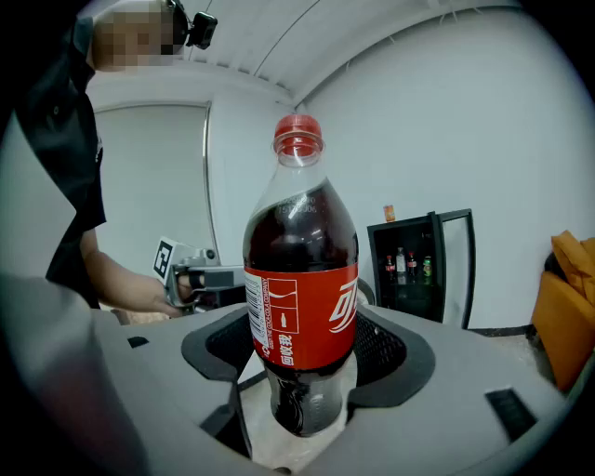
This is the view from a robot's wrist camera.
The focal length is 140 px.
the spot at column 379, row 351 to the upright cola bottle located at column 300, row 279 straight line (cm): 6.7
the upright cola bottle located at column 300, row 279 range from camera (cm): 6.8
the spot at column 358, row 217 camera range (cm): 120.6
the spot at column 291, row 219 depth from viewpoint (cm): 7.4
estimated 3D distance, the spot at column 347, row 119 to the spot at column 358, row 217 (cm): 98.8
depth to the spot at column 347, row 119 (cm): 111.2
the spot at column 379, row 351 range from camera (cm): 6.3
